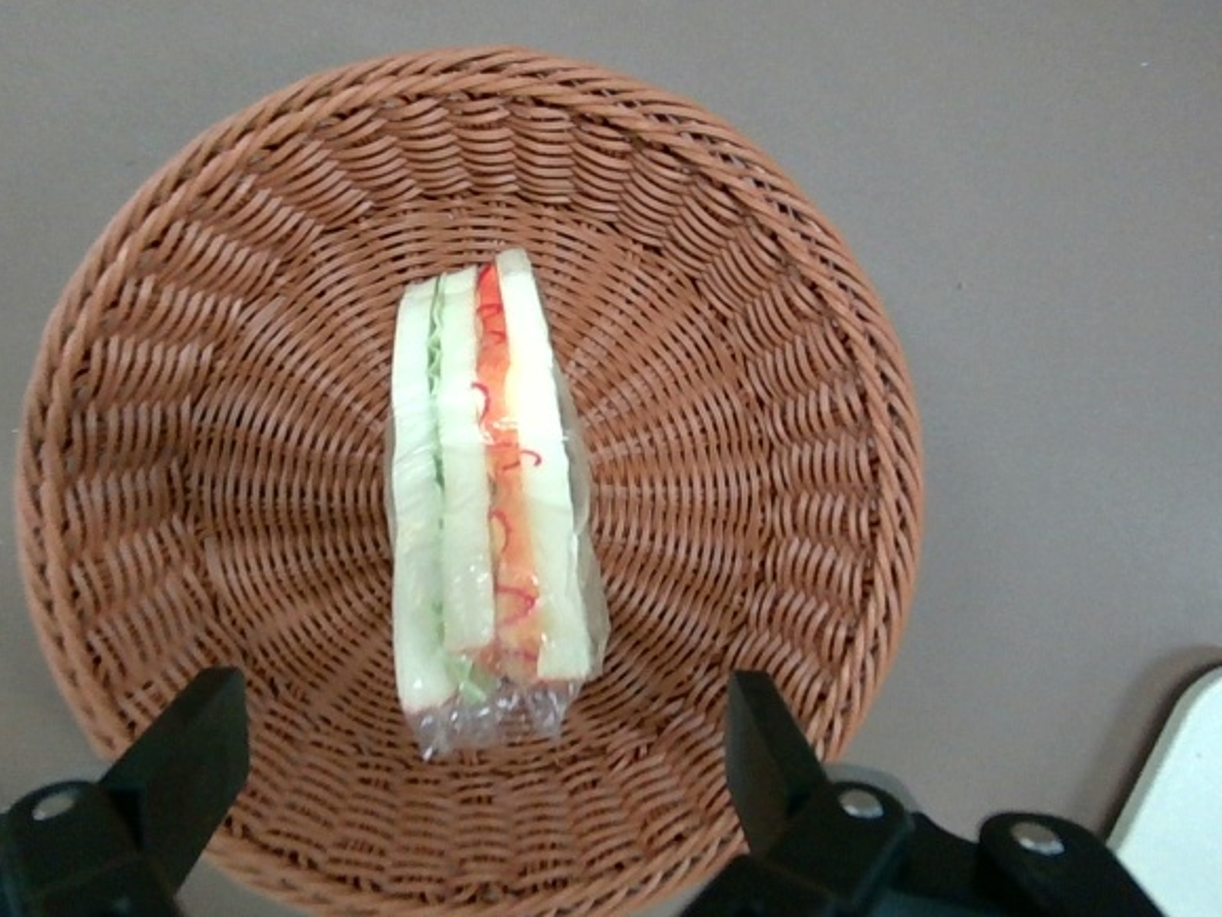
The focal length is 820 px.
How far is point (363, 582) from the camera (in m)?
0.307
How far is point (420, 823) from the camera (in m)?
0.296
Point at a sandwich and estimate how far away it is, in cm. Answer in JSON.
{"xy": [485, 496], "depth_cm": 21.4}
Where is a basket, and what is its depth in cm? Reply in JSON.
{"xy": [190, 433], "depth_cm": 29.9}
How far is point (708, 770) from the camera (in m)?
0.291
